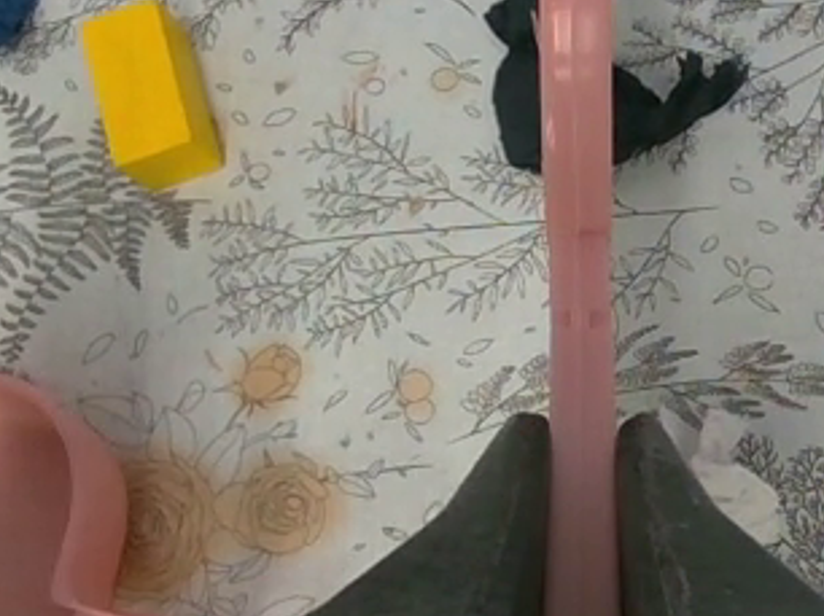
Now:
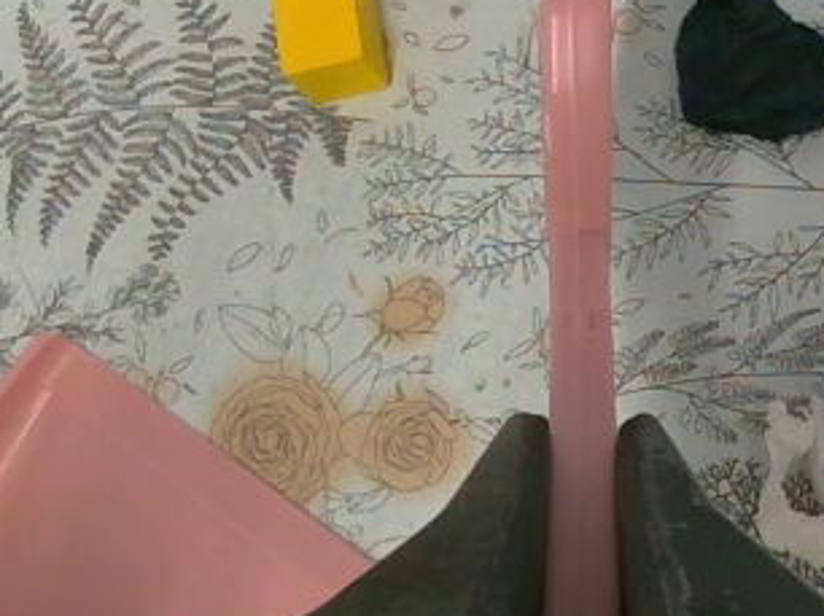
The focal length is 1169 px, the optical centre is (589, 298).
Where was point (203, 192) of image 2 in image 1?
[50, 290]
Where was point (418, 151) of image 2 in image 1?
[259, 225]
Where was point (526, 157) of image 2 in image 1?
[364, 218]
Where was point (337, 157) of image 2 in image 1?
[181, 240]
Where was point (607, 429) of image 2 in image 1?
on the gripper
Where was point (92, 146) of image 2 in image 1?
out of view
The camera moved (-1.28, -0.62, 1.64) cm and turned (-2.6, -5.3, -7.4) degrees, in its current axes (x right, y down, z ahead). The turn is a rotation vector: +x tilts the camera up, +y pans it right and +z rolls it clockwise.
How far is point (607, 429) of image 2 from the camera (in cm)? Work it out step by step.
Match in image 1: it moves with the camera, so can't triangulate
Depth by eye ≈ 12.5 cm
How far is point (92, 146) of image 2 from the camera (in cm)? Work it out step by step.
Match in image 1: out of view, so can't triangulate
Depth by eye ≈ 36.6 cm
